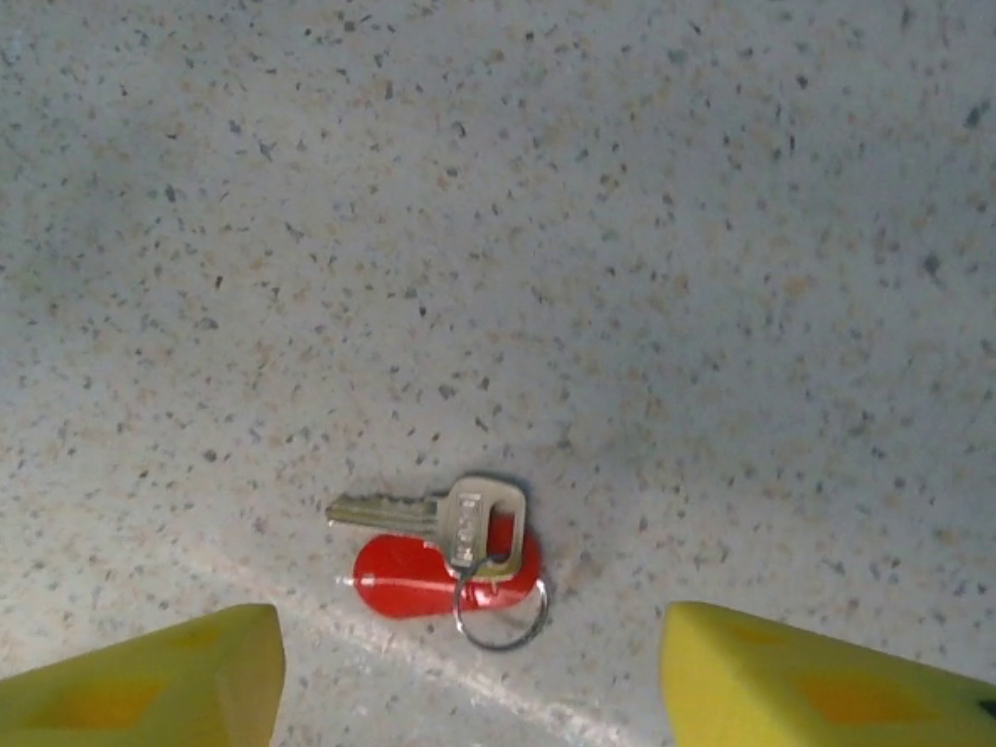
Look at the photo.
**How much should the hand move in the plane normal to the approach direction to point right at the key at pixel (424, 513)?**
Left: 1 centimetre; down: 3 centimetres.

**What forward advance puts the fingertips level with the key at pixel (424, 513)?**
7 centimetres.

